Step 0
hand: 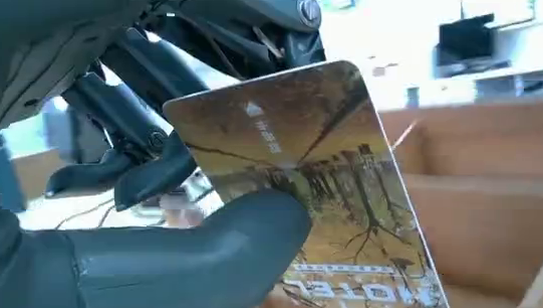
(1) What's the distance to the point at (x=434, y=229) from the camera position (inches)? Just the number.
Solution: 7.6
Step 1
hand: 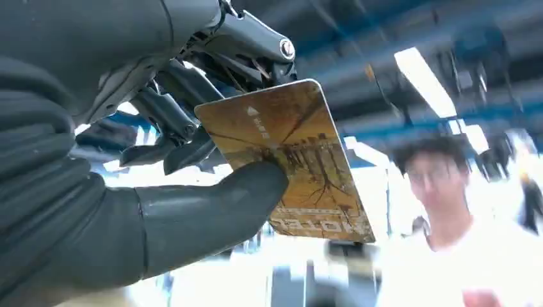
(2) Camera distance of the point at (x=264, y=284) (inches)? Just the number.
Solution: 24.0
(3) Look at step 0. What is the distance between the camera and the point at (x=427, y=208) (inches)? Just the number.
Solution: 7.6
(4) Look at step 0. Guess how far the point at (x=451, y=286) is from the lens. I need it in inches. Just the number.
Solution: 7.6
